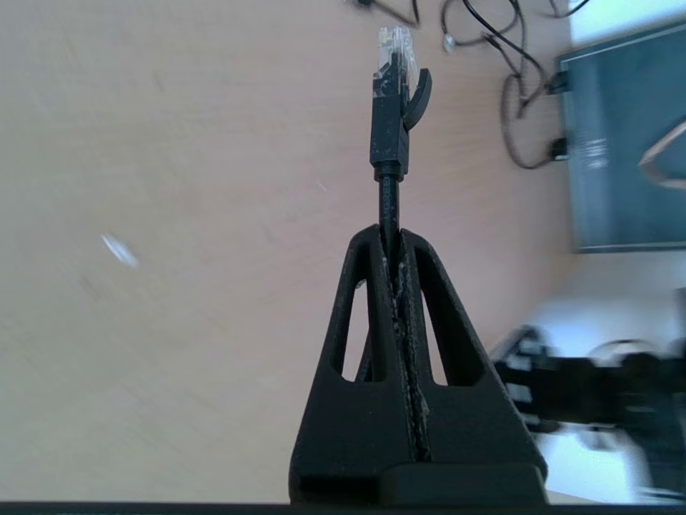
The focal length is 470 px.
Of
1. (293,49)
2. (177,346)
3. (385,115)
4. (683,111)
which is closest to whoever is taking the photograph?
(385,115)

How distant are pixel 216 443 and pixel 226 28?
22.9 cm

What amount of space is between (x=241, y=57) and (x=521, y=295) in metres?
0.41

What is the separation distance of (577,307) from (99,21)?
26.89 inches

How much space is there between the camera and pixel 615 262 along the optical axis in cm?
72.1

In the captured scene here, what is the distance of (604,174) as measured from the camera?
2.364 feet

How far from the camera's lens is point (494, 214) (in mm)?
495

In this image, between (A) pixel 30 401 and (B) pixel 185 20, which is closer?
(A) pixel 30 401

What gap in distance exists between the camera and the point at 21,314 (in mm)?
189

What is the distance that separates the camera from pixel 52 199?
0.650 ft

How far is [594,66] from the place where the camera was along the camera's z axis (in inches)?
26.97

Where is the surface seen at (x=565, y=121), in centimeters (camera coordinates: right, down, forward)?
(32.5, -19.7, 67.8)

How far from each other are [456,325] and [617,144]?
0.74 m

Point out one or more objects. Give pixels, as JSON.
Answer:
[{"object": "black ethernet cable", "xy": [390, 207]}]

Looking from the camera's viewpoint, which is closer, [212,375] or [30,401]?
[30,401]

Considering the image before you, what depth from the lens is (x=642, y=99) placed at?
0.66 metres

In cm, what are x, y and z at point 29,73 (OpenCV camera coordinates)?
(-12.9, -7.6, 19.3)

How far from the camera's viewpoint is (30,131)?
19.3 centimetres
